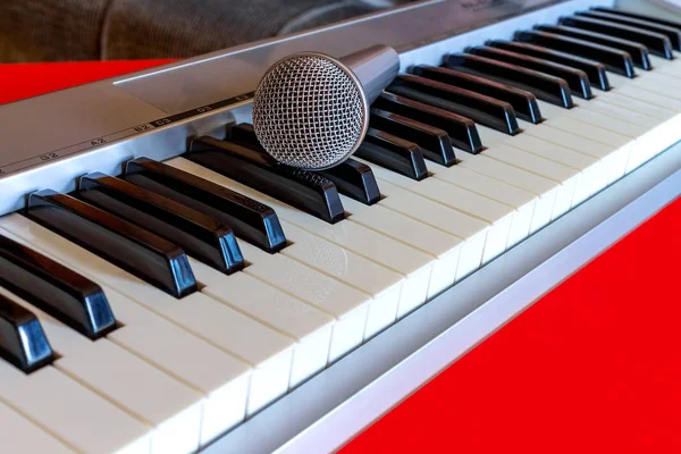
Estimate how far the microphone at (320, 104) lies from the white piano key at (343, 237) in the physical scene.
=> 6.9 cm
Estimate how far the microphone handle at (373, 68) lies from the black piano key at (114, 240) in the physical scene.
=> 20.1 cm
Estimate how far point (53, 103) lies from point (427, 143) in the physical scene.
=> 18.5 cm
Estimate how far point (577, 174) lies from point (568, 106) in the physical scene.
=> 10.9 cm
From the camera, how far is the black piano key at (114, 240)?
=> 55.4 cm
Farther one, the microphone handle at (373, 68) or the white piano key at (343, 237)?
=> the microphone handle
